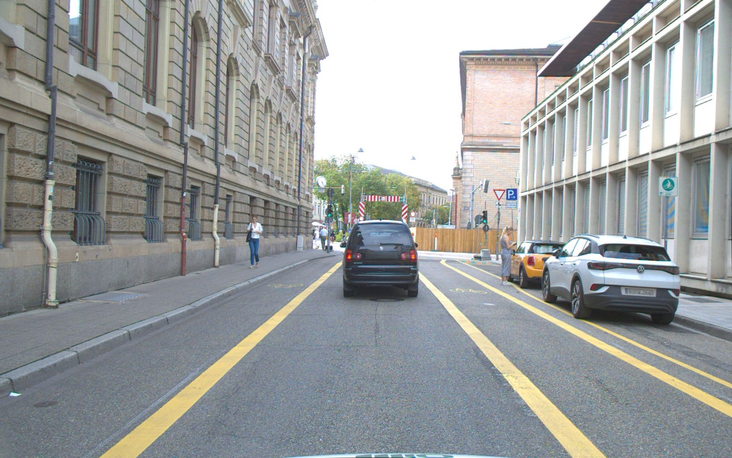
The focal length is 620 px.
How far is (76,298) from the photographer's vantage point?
11141 millimetres

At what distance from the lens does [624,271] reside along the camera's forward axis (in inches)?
450

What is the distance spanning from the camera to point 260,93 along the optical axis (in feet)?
93.3

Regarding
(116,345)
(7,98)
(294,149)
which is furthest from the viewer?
(294,149)

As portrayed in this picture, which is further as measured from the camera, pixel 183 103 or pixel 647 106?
pixel 647 106

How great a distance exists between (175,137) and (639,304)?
12165mm

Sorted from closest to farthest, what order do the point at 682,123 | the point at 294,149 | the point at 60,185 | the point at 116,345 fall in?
the point at 116,345
the point at 60,185
the point at 682,123
the point at 294,149

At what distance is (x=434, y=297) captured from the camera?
47.0 feet

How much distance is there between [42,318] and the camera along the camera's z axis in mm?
9269

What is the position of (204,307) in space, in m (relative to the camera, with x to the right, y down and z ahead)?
(-3.37, 1.57, 12.39)

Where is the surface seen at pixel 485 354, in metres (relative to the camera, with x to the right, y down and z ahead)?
(1.45, 1.58, 7.89)

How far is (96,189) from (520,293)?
1084 cm

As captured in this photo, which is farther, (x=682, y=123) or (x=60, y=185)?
(x=682, y=123)

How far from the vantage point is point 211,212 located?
2044 cm

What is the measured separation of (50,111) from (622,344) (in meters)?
9.70

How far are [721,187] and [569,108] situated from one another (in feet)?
47.4

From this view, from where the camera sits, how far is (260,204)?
2875 centimetres

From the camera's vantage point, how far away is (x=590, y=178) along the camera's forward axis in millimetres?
26492

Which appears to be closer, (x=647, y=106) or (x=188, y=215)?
(x=188, y=215)

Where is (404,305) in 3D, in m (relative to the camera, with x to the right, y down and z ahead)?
(0.68, 1.60, 12.89)

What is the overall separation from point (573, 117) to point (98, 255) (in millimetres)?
24181

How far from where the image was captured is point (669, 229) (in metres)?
19.9

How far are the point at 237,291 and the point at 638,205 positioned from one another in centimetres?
1475
